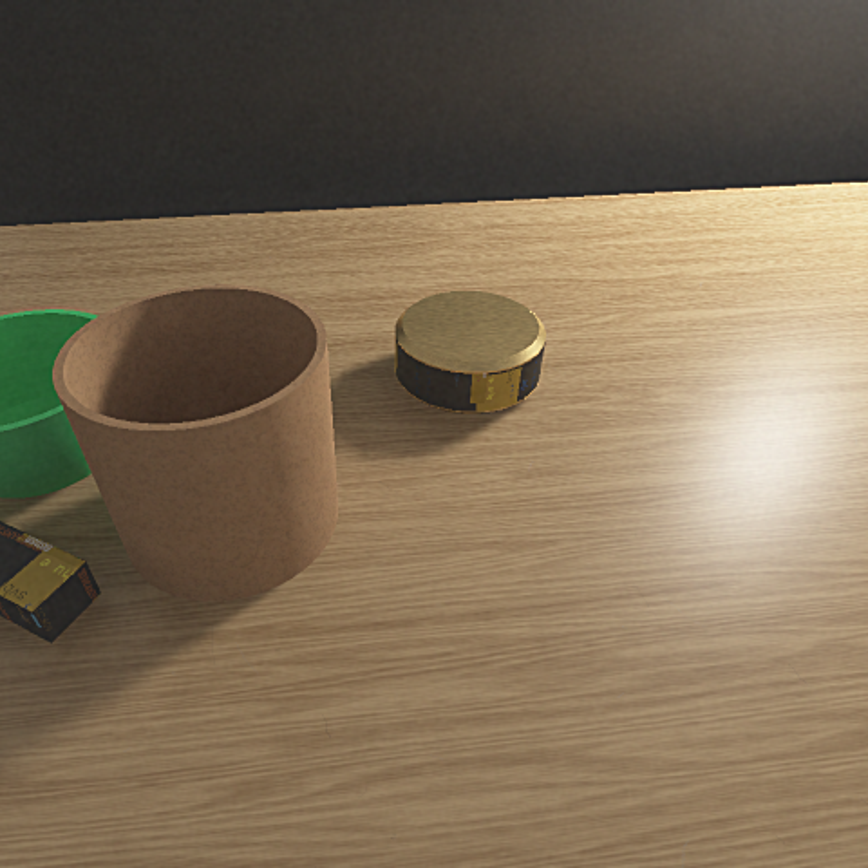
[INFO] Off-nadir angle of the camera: 50°
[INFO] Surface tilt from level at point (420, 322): 0°
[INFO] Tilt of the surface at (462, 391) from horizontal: 90°
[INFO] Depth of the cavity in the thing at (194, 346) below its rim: 3.4 in
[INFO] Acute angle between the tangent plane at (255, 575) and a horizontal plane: 89°
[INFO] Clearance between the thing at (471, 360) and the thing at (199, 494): 2.8 in
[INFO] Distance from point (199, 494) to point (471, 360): 6.6 in
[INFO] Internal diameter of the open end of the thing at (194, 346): 3.7 in
